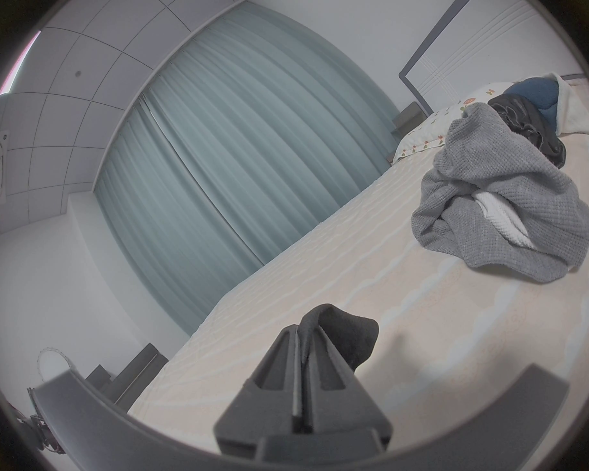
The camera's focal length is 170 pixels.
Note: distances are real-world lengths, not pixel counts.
The spot at pixel [383, 237] and the spot at pixel [365, 249] sit about 1.6 in from each other.
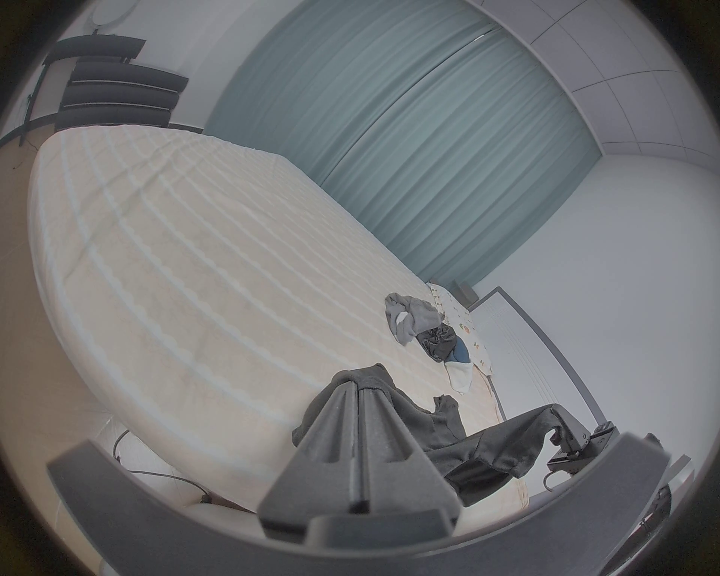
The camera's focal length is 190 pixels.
The spot at pixel [202, 360] and the spot at pixel [506, 234] sit about 83.2 in from each other.
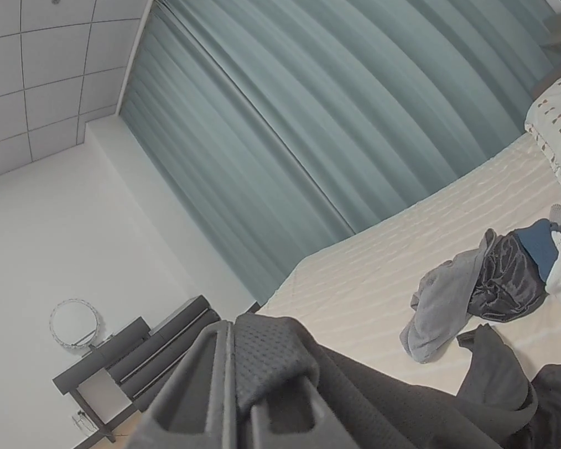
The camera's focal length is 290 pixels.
The spot at pixel [63, 246] and the spot at pixel [206, 300] sit about 64.0 in from each other.
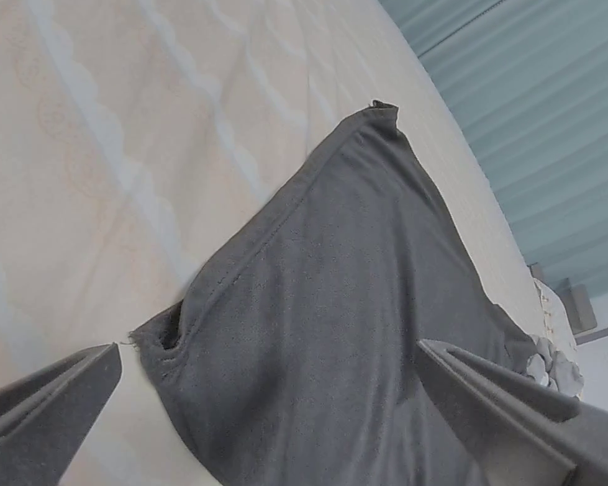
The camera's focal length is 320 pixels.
The spot at pixel [294, 118] and the spot at pixel [176, 427] sit about 8.5 in from each other.
